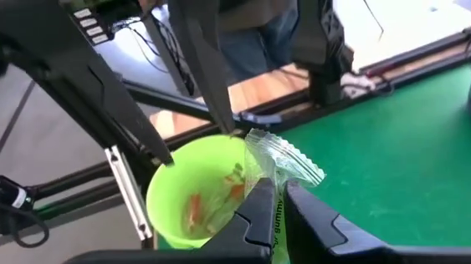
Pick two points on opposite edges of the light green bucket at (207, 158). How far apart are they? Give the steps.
True size ≈ 14.3 cm
Edges: (165, 239), (215, 135)
Size in pixels = √((215 - 165)² + (239 - 135)²) = 115 px
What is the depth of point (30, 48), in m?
0.095
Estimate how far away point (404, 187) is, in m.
0.388
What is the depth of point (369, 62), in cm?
55.4
